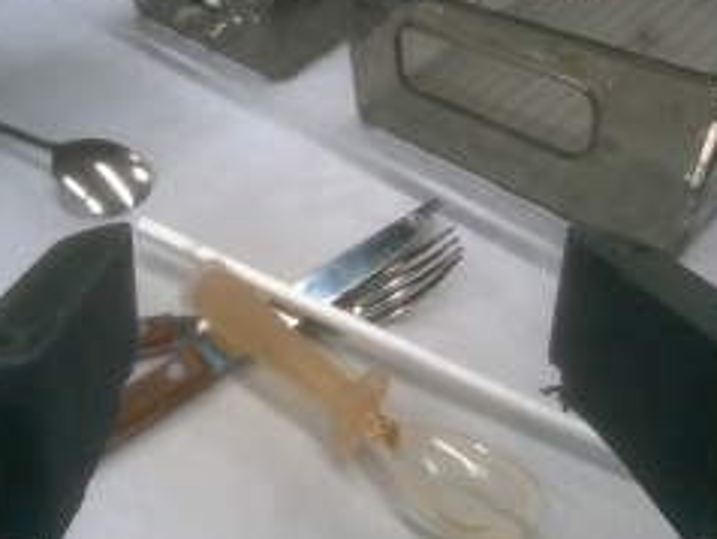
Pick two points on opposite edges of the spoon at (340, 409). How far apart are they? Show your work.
Physical size ≈ 11.9 cm
Endpoints: (202, 316), (529, 536)
Size in the image = √((529 − 202)² + (536 − 316)²) = 394 px
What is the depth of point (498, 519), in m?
0.175
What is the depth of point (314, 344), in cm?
22.4
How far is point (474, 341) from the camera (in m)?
0.216
